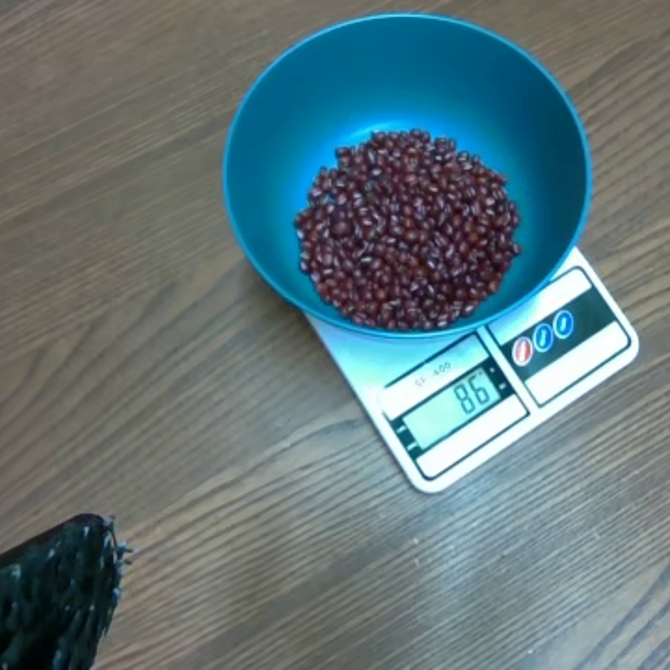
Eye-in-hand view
Question: In 3D, how far are the fingertips from the light blue bowl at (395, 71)? Tell me briefly.
Answer: It's 289 millimetres.

Question: Where does the white scale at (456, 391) sit, left or right, with respect to the gripper? Tell me briefly.
Answer: Pretty sure it's right.

Question: Would moving the gripper 300 millimetres in its pointing direction leave it still before the white scale? Yes or no?
Answer: no

